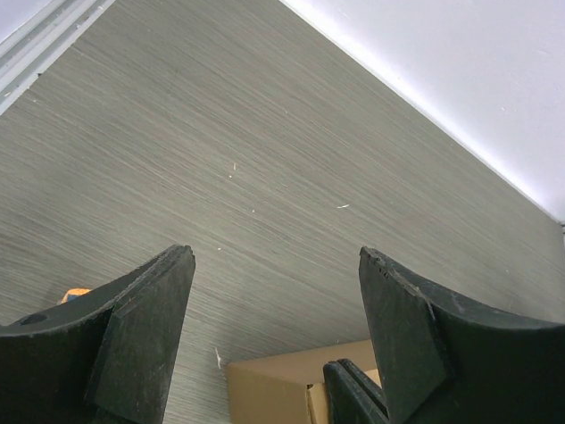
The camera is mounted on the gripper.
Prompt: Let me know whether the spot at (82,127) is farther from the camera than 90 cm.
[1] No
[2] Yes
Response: [1]

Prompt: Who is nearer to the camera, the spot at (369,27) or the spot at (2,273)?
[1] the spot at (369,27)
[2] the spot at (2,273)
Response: [2]

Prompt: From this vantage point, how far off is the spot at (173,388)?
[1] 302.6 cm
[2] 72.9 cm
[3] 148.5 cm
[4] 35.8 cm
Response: [4]

